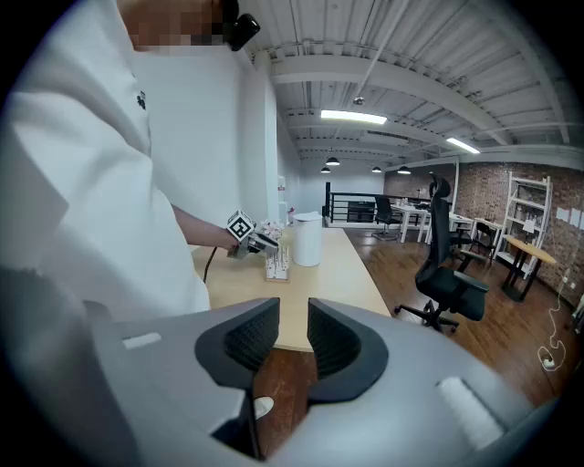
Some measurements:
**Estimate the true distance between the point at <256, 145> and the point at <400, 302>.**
around 2.24 m

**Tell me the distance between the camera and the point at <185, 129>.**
around 0.58 m

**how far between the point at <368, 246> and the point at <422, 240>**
around 1.58 m

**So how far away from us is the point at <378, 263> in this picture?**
around 1.93 m

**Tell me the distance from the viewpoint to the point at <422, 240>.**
around 2.57 m

